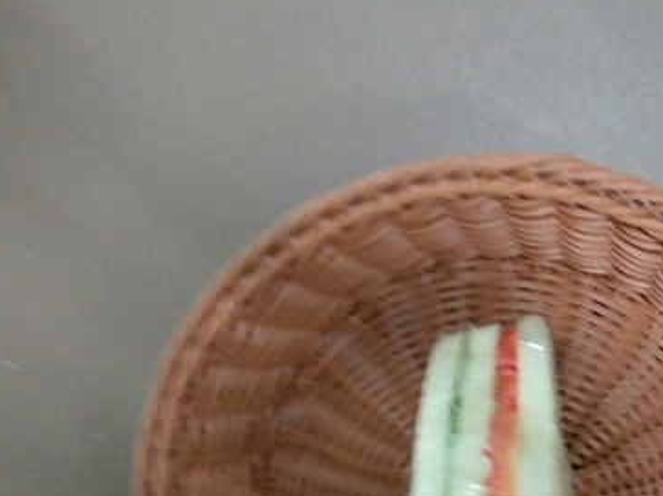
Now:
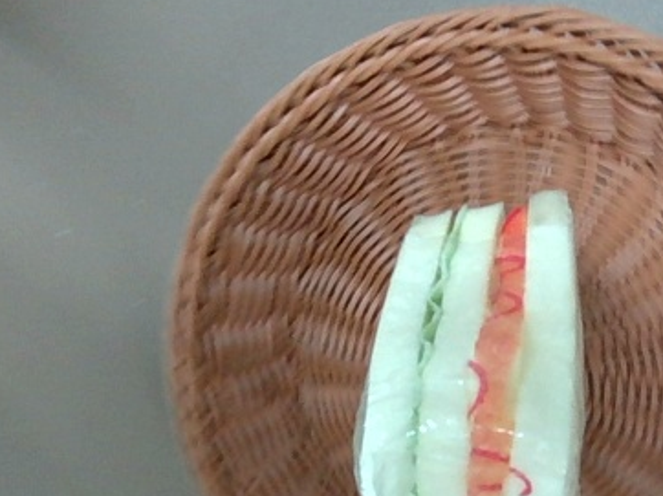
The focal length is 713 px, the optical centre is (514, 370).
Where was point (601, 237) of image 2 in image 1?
[598, 370]
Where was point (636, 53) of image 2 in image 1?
[639, 203]
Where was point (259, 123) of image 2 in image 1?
[238, 265]
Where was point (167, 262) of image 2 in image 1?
[127, 394]
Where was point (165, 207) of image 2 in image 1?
[125, 336]
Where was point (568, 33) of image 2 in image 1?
[570, 183]
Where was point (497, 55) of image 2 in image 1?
[493, 201]
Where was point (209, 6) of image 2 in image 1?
[175, 130]
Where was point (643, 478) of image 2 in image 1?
out of view
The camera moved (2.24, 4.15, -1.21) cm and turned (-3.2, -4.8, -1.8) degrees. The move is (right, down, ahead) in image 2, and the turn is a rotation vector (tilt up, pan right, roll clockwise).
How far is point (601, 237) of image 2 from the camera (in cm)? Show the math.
Same point in image 1: (598, 370)
Lens distortion: small
With the camera's turn undone = (598, 370) rotated by (3.2, 4.8, 1.8) degrees = (660, 333)
Disparity in y = 333 − 237 = 96 px
Pixels from centre = 333 − 370 = -37 px
Depth = (focal length × move down − pixels from centre × move ahead) ÷ disparity = (713 × 4.15 − (-37) × (-1.21)) ÷ 96 = (2958.95 − 44.77) ÷ 96 = 2914.18 ÷ 96 = 30.4 cm
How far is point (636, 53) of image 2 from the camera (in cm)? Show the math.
Same point in image 1: (639, 203)
Lens distortion: small
With the camera's turn undone = (639, 203) rotated by (3.2, 4.8, 1.8) degrees = (710, 162)
Disparity in y = 162 − 53 = 109 px
Pixels from centre = 162 − 370 = -208 px
Depth = (focal length × move down − pixels from centre × move ahead) ÷ disparity = (713 × 4.15 − (-208) × (-1.21)) ÷ 109 = (2958.95 − 251.68) ÷ 109 = 2707.27 ÷ 109 = 24.8 cm
